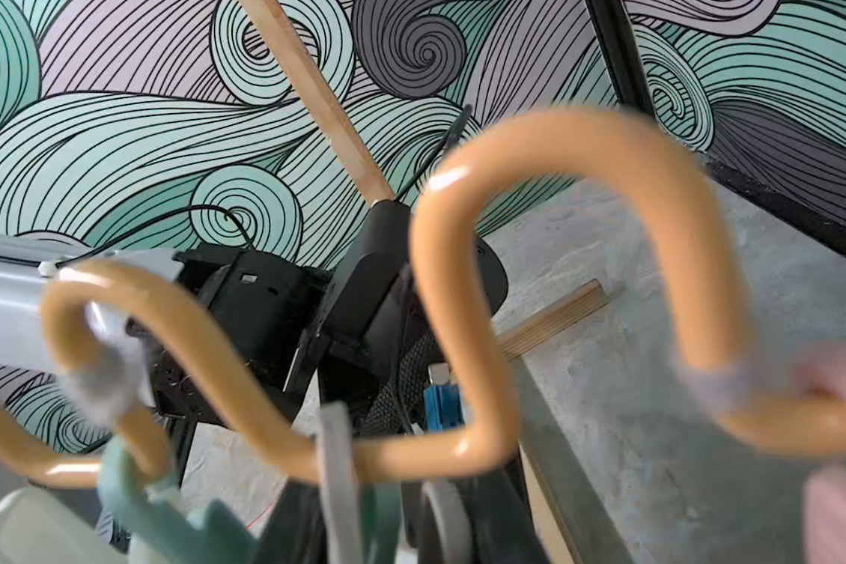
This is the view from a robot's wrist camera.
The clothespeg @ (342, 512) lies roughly 3 centimeters from the fingertips.
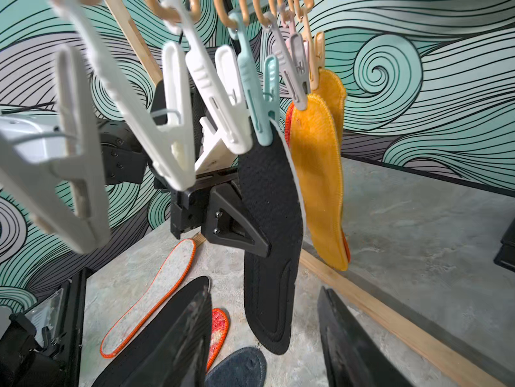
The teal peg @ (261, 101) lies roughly 12 centimeters from the fingertips.
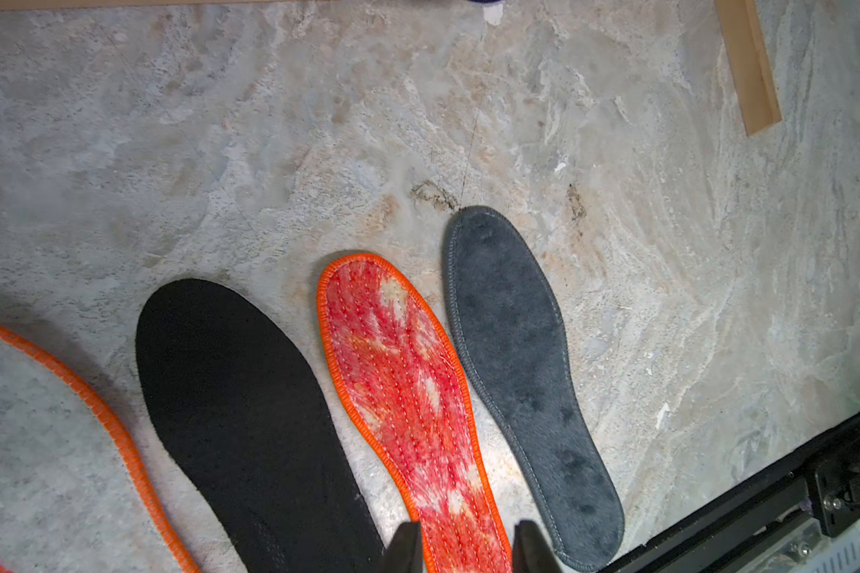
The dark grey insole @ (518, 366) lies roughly 17 centimeters from the fingertips.
